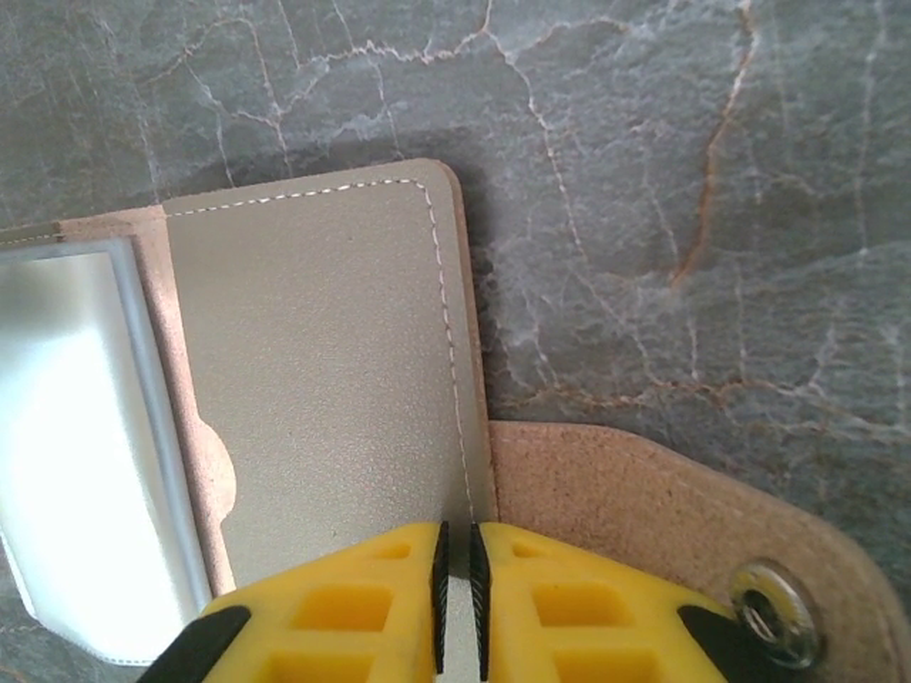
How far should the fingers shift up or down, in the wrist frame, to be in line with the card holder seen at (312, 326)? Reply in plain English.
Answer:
Should be 3.3cm up.
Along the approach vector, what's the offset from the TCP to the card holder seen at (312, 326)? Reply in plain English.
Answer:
1.7cm ahead.
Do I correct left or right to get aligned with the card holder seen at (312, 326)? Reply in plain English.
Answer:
The answer is left.
